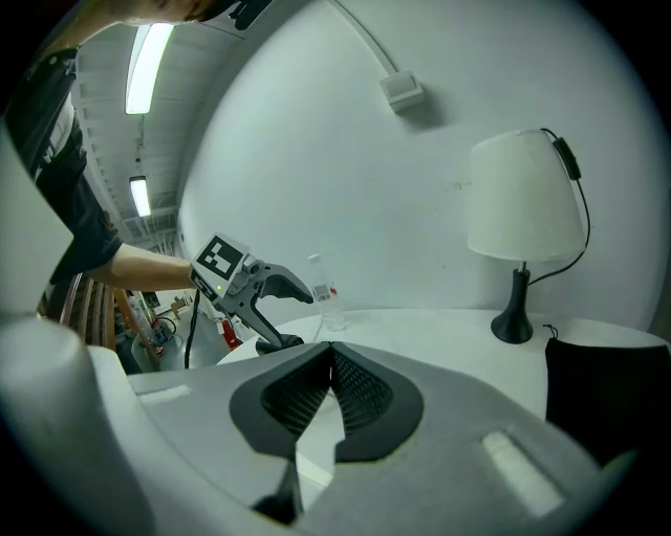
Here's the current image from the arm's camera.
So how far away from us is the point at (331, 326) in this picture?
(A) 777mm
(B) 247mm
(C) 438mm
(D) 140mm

(C) 438mm

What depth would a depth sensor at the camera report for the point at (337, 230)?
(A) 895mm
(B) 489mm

(B) 489mm

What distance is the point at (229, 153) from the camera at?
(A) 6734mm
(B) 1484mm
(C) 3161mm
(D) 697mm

(D) 697mm

